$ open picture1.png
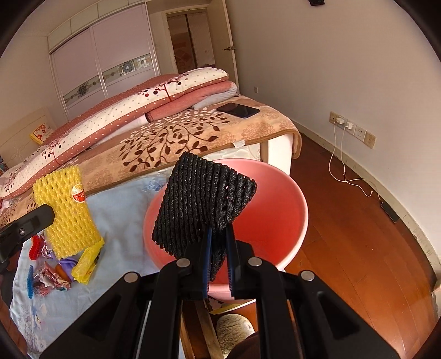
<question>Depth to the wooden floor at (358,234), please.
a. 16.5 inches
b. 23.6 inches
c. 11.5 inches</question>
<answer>b</answer>
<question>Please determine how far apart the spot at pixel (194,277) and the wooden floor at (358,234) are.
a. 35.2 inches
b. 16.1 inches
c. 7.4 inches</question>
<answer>a</answer>
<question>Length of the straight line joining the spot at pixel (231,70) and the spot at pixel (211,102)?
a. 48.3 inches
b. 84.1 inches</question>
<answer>b</answer>
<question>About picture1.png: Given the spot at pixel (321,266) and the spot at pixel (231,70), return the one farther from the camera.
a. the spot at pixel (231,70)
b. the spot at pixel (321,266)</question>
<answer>a</answer>
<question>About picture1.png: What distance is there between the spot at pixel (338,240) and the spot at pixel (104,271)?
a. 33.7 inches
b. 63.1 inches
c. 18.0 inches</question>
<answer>a</answer>
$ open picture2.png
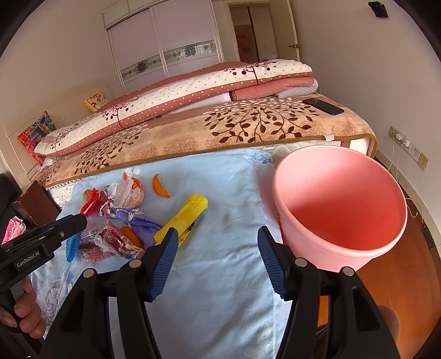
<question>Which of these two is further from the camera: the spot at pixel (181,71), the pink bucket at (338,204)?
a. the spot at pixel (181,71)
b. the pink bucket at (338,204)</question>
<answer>a</answer>
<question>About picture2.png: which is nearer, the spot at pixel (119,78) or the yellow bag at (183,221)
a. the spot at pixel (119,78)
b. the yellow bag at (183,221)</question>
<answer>b</answer>
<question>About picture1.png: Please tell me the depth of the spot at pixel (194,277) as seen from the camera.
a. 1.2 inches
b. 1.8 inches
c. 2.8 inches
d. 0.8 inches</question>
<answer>c</answer>
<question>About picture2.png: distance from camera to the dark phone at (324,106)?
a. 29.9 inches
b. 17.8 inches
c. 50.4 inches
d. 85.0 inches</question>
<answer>b</answer>
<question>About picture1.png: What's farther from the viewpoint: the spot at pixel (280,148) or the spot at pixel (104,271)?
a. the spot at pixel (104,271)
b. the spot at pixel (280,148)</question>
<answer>b</answer>
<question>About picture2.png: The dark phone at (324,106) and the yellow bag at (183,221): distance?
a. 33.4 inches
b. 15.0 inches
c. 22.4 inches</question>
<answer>c</answer>
